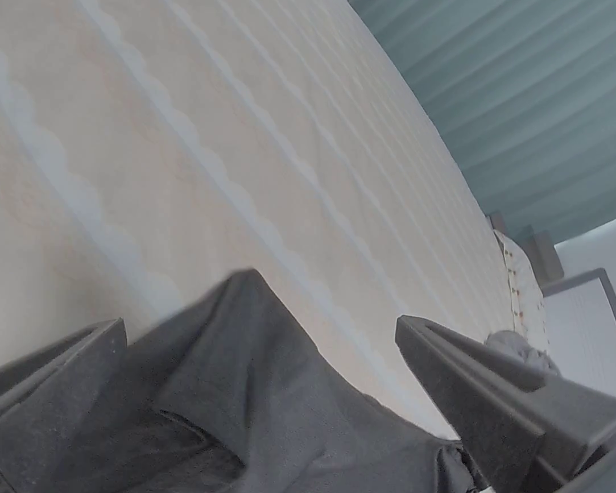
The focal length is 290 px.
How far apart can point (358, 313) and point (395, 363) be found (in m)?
0.069

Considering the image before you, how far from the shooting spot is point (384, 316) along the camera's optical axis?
0.871ft

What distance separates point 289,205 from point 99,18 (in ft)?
0.597

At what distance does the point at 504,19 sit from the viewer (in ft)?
2.870

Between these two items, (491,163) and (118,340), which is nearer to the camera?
(118,340)

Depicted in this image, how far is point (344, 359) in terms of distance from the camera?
0.682ft

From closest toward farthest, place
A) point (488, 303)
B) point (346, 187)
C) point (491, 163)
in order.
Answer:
point (346, 187) → point (488, 303) → point (491, 163)

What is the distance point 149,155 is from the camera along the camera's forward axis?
0.433 ft

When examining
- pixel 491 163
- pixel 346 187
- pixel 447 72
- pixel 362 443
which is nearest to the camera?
pixel 362 443

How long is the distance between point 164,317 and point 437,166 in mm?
721

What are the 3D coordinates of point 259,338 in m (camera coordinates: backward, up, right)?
(-0.150, -0.047, -0.024)

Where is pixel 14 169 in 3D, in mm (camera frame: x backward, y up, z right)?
(-80, 25, -117)

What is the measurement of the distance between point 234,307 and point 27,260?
0.311 ft

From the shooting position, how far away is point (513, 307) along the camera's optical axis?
97.0 cm

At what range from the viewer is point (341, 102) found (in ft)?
1.155

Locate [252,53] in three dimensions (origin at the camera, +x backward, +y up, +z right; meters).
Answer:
(-0.232, 0.179, -0.048)

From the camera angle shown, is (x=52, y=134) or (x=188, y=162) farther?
(x=188, y=162)

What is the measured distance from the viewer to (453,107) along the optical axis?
1.191 metres

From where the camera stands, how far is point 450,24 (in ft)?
3.139

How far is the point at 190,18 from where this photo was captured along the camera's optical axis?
0.592ft

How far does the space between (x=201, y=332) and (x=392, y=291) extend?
0.206m

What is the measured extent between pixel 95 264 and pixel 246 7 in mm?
315
